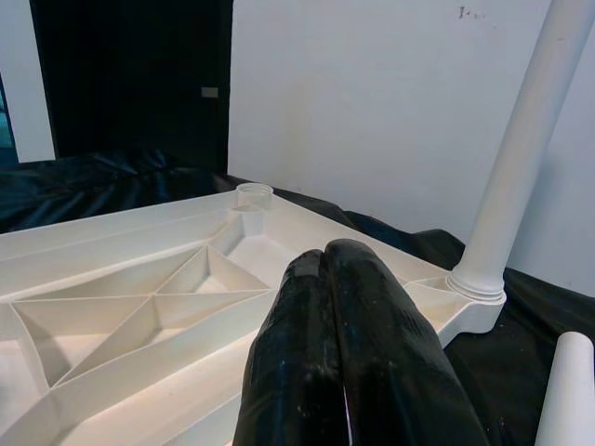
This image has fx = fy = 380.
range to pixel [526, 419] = 10.2 in
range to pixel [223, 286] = 13.4 in
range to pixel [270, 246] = 17.4 in
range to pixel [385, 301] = 2.6 in
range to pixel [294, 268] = 3.5 in
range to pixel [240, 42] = 31.2 in
